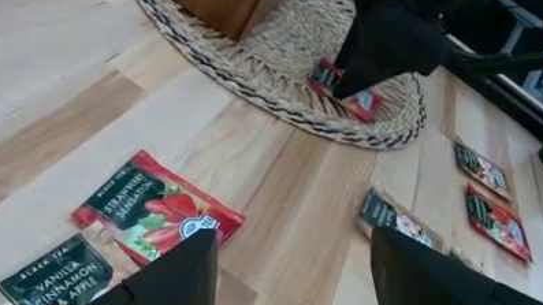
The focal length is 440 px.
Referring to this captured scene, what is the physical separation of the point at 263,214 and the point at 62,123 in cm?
13.5

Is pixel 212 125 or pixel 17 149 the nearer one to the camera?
pixel 17 149

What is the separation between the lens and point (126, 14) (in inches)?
14.24

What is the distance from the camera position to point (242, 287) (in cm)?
24.4

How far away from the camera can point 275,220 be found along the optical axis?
292mm

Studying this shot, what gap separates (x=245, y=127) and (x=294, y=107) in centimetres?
6.4

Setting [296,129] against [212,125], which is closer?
[212,125]

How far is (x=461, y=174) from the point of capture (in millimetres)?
476

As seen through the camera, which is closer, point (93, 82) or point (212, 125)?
point (93, 82)

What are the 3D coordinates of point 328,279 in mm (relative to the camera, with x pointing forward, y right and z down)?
(281, 36, 81)

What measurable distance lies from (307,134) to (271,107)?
0.04m

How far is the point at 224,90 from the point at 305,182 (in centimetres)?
9.9

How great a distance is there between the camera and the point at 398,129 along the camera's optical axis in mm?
457

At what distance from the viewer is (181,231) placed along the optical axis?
0.797 feet

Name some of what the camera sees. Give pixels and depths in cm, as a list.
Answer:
- red sachet (159, 208): 24.7 cm

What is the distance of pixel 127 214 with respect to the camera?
234 millimetres

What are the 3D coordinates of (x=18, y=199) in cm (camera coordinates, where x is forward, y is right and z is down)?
(21.1, -12.4, 2.3)

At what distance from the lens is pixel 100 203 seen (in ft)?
0.76
